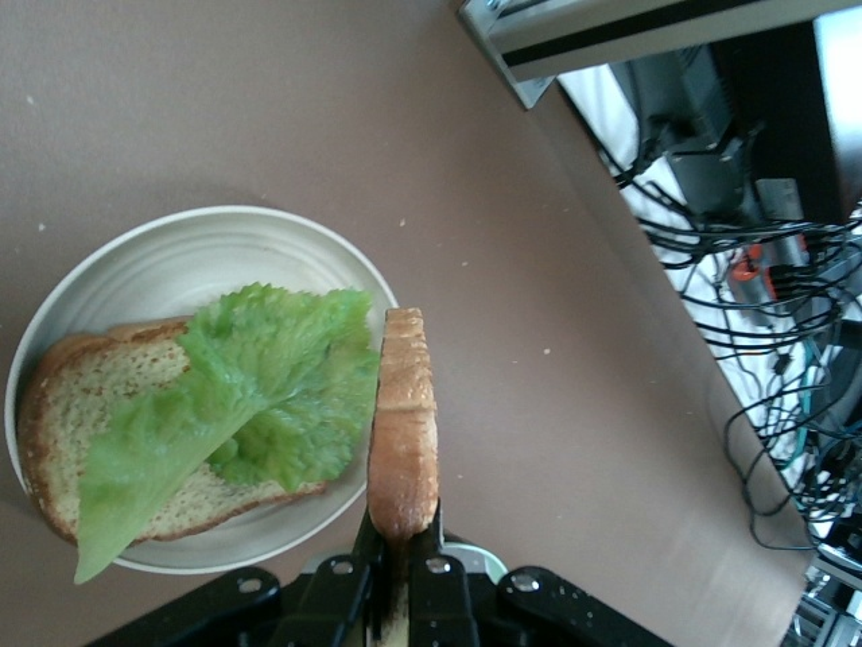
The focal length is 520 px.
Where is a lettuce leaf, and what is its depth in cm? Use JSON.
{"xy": [271, 401], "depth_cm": 23.0}
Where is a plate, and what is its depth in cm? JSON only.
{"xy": [175, 263], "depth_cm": 25.4}
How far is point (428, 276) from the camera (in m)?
0.357
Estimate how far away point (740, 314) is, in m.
0.645
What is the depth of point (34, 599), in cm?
26.3
